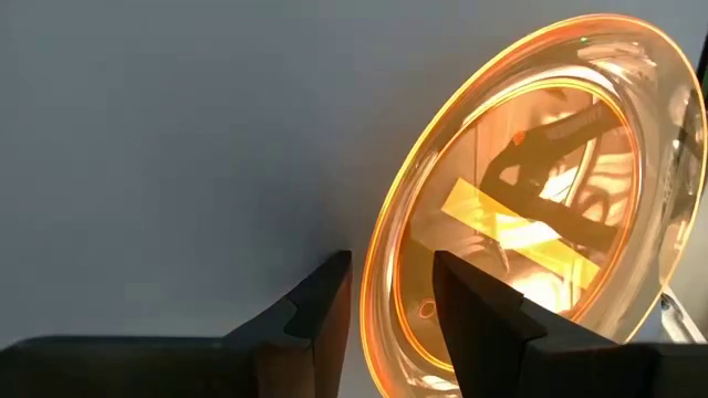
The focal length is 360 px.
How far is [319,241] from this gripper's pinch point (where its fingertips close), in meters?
0.024

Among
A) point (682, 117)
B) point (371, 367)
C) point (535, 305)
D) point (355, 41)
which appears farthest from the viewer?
point (682, 117)

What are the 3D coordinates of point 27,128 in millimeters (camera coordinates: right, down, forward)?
(-70, -16, 75)

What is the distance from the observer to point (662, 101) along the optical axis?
0.150 metres

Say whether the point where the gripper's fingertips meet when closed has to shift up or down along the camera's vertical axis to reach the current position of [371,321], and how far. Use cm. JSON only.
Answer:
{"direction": "down", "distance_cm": 2.3}

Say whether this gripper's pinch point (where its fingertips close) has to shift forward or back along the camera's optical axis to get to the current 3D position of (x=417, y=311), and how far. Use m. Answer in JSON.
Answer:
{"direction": "forward", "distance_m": 0.025}

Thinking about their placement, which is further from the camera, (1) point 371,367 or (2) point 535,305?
(1) point 371,367

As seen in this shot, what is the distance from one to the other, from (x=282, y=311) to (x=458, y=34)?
0.312 feet

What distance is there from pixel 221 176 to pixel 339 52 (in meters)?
0.046

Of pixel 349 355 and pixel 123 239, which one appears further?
pixel 349 355

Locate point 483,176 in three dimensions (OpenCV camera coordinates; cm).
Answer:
(4.5, -0.9, 12.8)

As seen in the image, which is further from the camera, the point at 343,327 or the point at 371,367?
the point at 371,367

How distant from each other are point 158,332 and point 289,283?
0.039 meters

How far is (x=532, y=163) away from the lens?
0.442 feet

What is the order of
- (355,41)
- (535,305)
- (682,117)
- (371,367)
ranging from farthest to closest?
(682,117) → (371,367) → (355,41) → (535,305)

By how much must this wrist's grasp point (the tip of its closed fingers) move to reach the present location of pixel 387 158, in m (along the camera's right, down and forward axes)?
(0.000, -0.033, 0.005)

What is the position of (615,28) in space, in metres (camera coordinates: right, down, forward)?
(0.096, -0.065, 0.132)

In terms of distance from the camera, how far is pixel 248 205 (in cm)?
10.1

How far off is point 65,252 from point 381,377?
10.8 centimetres

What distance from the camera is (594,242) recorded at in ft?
0.526

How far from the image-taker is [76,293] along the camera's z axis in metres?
0.089

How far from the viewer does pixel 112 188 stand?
0.085 m

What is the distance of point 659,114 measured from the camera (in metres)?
0.152

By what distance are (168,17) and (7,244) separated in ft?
0.207

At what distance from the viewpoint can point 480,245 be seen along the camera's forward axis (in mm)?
136

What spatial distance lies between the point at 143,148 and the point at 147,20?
0.029 meters

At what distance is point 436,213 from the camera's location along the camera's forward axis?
0.125 m
